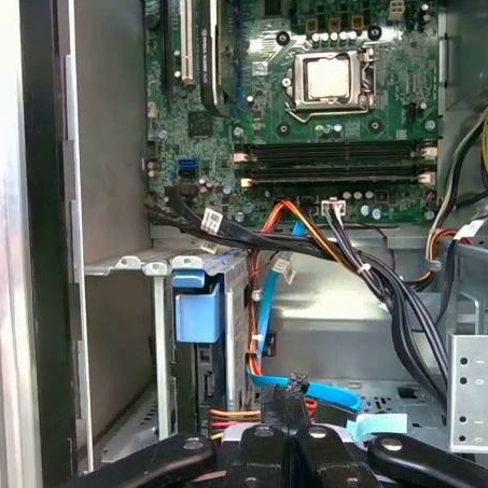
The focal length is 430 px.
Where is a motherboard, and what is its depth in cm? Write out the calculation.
Pixel: (293, 79)
Endpoints: (148, 98), (437, 98)
Span in pixels = 437 − 148 = 289 px
Real span ≈ 24.2 cm
Depth = focal length × real span ÷ span in pixels = 430 × 24.2 ÷ 289 = 36.0 cm
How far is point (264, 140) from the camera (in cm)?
36.0
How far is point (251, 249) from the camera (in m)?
0.315
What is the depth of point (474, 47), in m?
0.286
